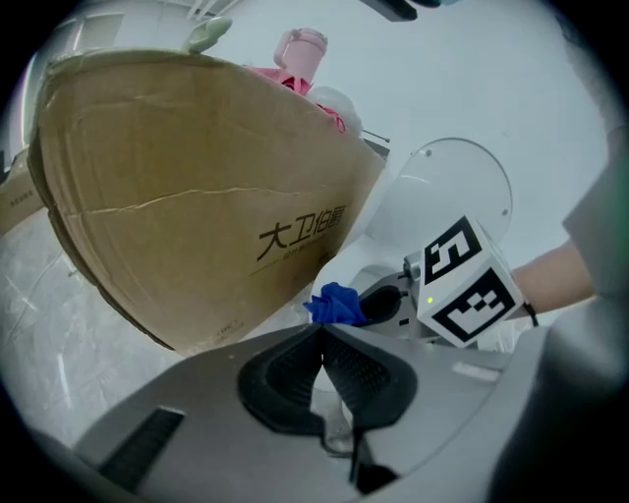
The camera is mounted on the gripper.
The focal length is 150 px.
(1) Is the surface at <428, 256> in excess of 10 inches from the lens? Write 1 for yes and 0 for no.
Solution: 0
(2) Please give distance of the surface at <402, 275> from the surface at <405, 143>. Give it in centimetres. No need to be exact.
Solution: 66 centimetres
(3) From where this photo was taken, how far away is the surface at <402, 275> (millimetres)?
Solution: 181 millimetres
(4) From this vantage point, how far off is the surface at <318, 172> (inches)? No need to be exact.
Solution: 10 inches
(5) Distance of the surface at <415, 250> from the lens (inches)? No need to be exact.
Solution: 16 inches
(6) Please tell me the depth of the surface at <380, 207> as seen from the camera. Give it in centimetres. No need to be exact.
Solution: 43 centimetres
